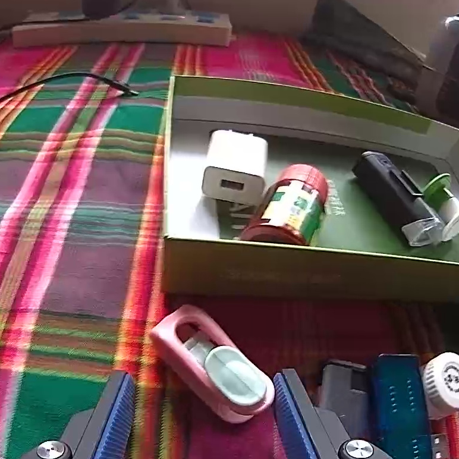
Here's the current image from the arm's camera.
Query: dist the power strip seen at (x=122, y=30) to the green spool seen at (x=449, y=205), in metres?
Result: 0.366 metres
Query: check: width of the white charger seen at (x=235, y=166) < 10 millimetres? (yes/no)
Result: no
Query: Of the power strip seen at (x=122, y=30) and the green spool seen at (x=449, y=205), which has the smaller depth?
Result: the green spool
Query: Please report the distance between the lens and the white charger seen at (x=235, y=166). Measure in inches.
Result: 7.0 inches
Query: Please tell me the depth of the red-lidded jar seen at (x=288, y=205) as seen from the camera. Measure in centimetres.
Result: 15.0 centimetres
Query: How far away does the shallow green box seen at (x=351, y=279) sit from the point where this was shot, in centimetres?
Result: 15.1 centimetres
